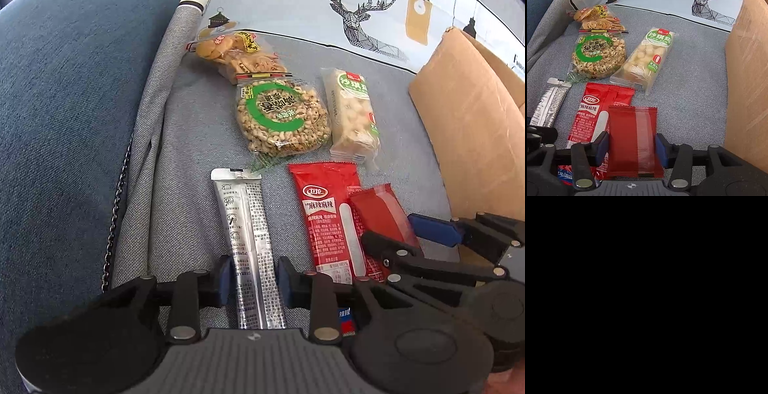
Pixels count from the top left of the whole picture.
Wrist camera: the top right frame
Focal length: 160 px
(1) What is the depth value of the grey sofa cushion at (693, 73)?
Solution: 228 mm
(2) Say the depth of the plain red packet at (633, 137).
Solution: 141 mm
(3) What is the distance between the camera and point (715, 74)?
Solution: 229 mm
(4) Judge whether the tall cardboard box at (763, 87) lies more than 200 mm away from the camera.
Solution: No
(5) What's the camera depth reading for point (629, 61)?
Solution: 204 mm
(6) Say whether point (705, 71) sits closer to the lens than point (547, 139) does.
Solution: No
